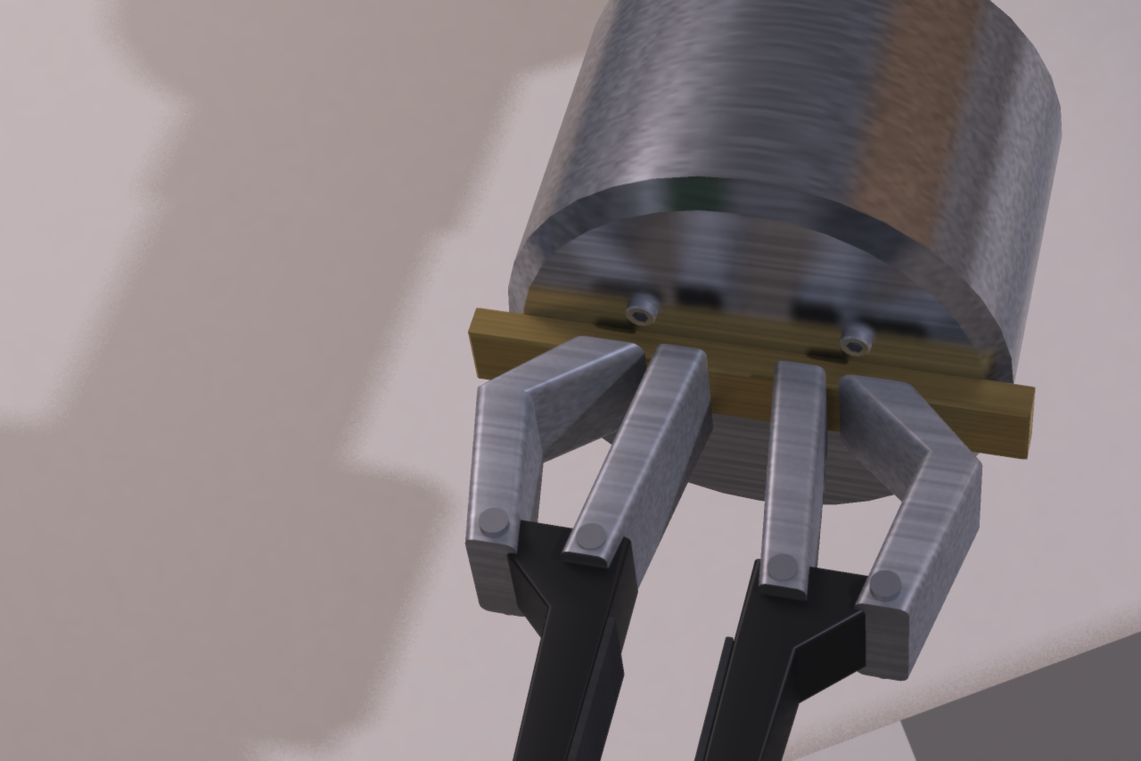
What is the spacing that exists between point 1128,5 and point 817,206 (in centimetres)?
29.3

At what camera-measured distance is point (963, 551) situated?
393mm

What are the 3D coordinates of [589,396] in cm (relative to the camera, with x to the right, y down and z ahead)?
(0.3, 0.3, 40.8)

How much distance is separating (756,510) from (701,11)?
0.201 m

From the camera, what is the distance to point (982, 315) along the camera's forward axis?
391 millimetres

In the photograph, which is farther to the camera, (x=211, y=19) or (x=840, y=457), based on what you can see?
(x=211, y=19)

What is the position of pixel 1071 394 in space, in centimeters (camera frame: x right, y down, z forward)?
(11.3, 0.3, 58.3)

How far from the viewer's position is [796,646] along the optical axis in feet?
1.217

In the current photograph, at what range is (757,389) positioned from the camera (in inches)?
15.99

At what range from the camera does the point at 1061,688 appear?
12.51 inches

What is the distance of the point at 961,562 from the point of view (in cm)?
39.5

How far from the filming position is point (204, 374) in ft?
2.153

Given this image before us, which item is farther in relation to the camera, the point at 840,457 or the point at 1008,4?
the point at 1008,4

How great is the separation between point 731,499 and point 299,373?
12.2 cm

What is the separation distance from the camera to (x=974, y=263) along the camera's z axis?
1.281ft

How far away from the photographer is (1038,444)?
1.895 ft

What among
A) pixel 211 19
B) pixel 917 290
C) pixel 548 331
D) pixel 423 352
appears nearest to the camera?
pixel 917 290

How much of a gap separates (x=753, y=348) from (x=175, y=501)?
0.861ft

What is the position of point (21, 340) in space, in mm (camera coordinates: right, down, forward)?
(-144, -10, 681)

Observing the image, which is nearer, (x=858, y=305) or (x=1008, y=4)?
(x=858, y=305)

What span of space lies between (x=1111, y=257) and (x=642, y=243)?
238 millimetres

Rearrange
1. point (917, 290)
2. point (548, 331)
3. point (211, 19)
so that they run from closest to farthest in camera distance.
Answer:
point (917, 290)
point (548, 331)
point (211, 19)
